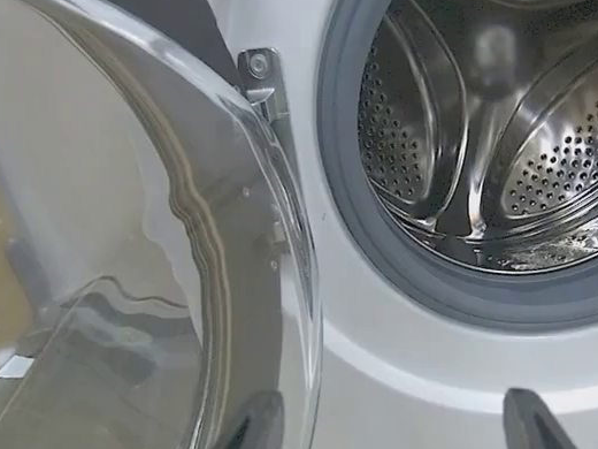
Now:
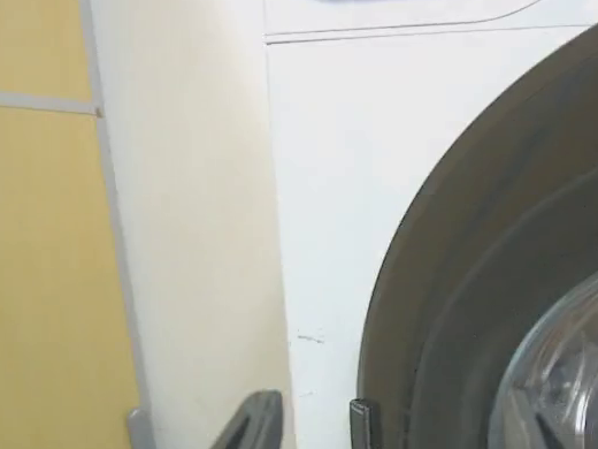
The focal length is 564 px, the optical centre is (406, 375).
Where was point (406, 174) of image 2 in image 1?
out of view
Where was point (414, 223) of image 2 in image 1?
out of view
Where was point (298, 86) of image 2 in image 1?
out of view
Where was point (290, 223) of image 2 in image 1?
out of view
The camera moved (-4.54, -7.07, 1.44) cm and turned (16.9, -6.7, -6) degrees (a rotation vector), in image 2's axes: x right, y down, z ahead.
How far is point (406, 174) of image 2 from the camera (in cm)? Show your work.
Match in image 1: out of view, so can't triangulate
Depth by eye ≈ 35.9 cm
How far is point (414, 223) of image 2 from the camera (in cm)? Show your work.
Match in image 1: out of view, so can't triangulate
Depth by eye ≈ 34.1 cm
